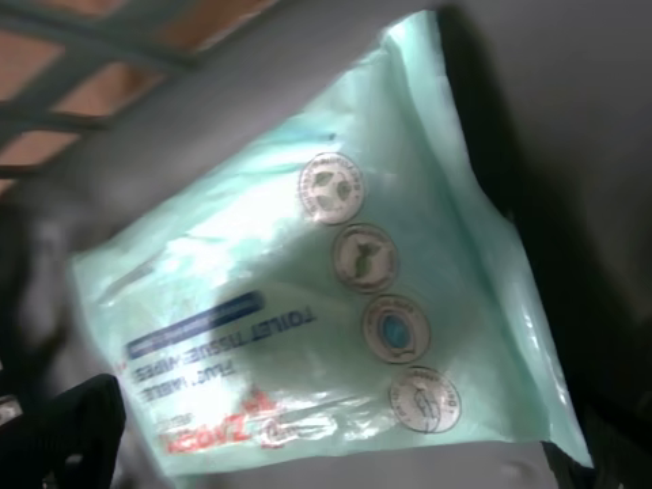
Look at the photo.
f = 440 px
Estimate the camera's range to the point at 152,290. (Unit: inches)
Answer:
Maybe 4.7 inches.
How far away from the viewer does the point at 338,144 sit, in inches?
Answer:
Approximately 3.6 inches.
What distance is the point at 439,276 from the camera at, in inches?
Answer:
The point at 439,276 sits about 3.6 inches away.
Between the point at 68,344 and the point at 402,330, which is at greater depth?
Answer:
The point at 68,344 is the farther one.
